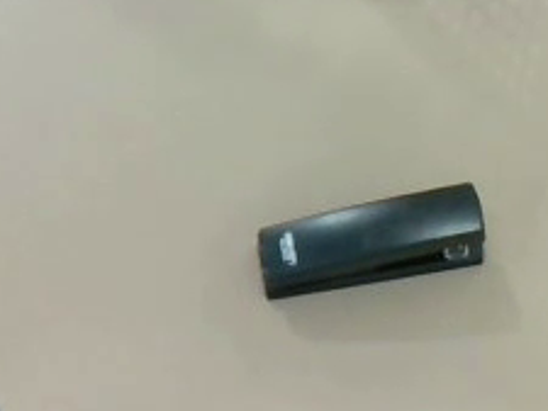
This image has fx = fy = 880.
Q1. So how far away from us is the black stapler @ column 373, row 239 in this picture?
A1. The black stapler @ column 373, row 239 lies at roughly 17.1in from the camera.

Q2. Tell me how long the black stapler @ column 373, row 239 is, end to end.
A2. The maximum extent of the black stapler @ column 373, row 239 is roughly 4.5in.

